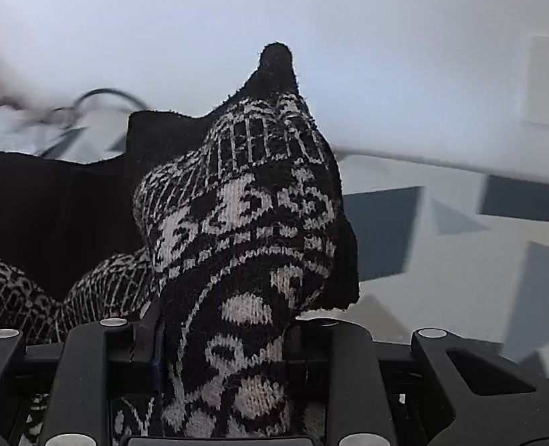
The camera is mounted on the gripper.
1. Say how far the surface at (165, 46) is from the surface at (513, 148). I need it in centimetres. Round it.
42 cm.
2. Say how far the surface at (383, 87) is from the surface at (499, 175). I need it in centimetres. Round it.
16 cm.
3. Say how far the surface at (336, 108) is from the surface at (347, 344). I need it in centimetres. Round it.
49 cm.
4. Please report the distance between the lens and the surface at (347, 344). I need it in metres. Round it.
0.09 m.
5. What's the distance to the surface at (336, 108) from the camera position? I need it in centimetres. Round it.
55 cm.
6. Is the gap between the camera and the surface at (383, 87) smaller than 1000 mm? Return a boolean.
True
